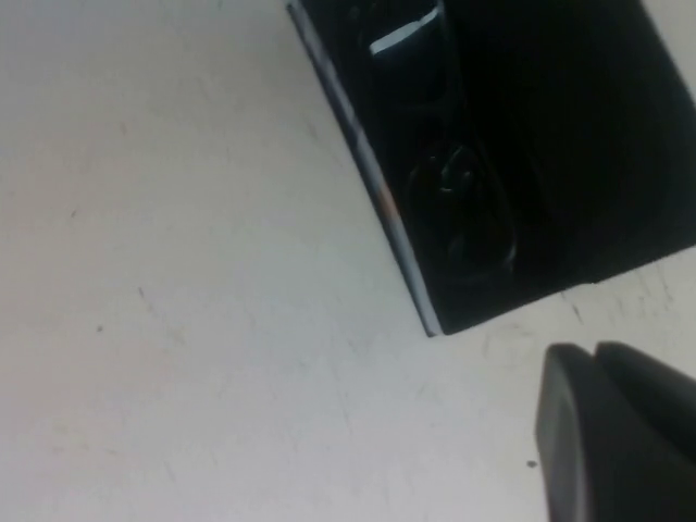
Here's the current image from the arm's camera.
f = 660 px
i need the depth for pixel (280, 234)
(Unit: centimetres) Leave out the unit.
30.8

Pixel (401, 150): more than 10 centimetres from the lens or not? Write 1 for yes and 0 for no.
1

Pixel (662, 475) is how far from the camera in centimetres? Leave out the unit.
7.5

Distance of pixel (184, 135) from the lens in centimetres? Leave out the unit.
30.8

